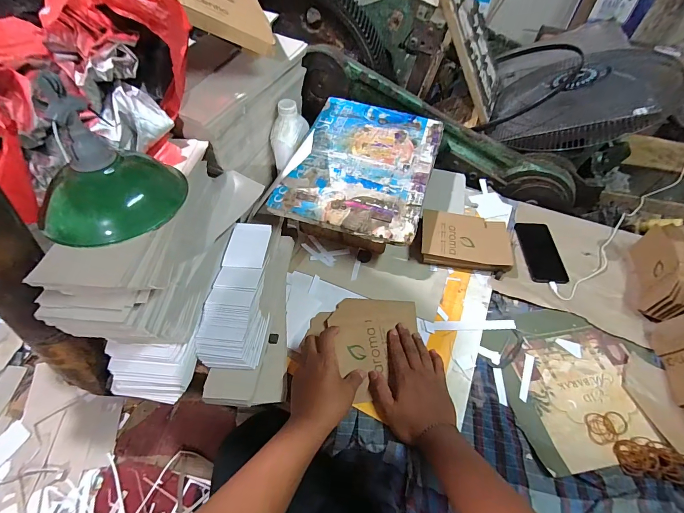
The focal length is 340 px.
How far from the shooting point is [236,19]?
1.869 feet

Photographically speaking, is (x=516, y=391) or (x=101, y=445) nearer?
(x=516, y=391)

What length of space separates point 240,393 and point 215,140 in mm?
420

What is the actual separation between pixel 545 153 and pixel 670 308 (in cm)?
46.3

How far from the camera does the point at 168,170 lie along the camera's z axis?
1.613ft

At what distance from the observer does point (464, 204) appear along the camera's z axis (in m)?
0.869

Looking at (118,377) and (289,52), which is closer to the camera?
(118,377)

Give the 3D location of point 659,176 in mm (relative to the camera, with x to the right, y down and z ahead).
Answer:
(1048, -265, 1121)

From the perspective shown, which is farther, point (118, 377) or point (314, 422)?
point (118, 377)

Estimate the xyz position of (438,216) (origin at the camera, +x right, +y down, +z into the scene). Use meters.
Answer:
(0.219, -0.091, 0.774)

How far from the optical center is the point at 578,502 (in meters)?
0.485

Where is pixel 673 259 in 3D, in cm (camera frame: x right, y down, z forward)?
(65.0, 0.6, 66.6)

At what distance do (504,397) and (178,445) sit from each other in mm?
1093

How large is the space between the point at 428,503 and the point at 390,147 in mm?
681

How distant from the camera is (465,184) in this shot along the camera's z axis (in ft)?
3.026

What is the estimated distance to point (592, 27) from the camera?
1.204 metres

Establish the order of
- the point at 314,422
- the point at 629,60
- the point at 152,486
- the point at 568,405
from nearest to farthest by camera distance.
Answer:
1. the point at 314,422
2. the point at 568,405
3. the point at 629,60
4. the point at 152,486

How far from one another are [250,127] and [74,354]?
48.5cm

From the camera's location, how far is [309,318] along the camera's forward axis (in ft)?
2.129

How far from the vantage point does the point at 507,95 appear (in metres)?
1.055

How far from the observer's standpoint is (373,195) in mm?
704

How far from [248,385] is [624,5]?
2.682 meters

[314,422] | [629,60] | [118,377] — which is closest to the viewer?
[314,422]
